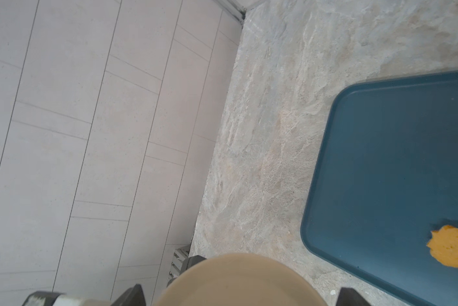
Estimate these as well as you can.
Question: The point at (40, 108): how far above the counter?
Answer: About 15.6 inches

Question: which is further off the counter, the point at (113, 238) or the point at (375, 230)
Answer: The point at (113, 238)

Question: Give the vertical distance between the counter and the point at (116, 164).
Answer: About 9.3 inches

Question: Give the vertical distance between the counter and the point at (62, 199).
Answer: About 12.8 inches

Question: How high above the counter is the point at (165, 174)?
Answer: About 4.2 inches

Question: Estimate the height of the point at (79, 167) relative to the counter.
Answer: About 12.1 inches

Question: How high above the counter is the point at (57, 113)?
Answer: About 14.4 inches

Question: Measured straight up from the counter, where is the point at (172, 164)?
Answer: About 3.7 inches

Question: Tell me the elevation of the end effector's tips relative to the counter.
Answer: About 11.6 inches

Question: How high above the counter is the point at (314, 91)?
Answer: About 0.0 inches

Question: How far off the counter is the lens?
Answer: About 14.4 inches

